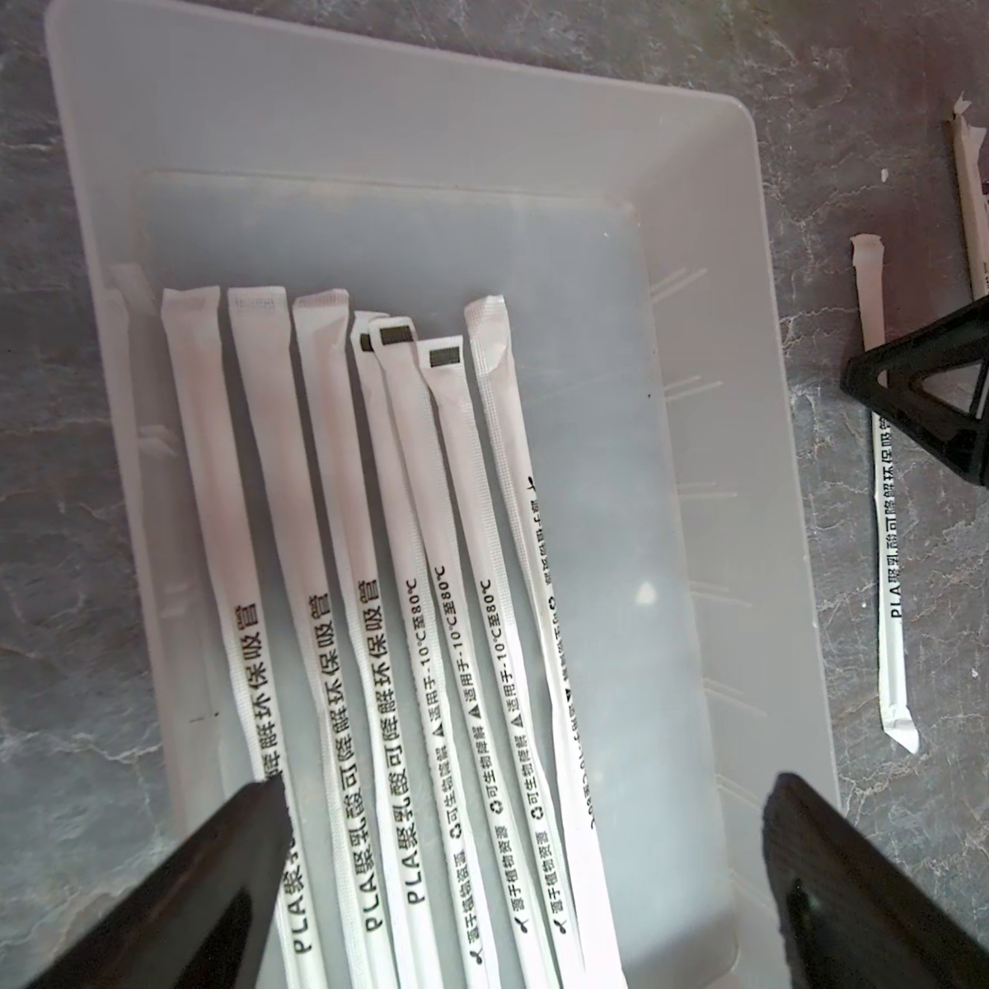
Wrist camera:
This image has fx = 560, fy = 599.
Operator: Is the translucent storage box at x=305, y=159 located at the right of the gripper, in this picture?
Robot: No
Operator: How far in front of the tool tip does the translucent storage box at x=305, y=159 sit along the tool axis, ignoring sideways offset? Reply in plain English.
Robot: It's 12.6 cm.
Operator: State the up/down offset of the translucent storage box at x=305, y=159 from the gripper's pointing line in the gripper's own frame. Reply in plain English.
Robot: Target offset 9.6 cm up.
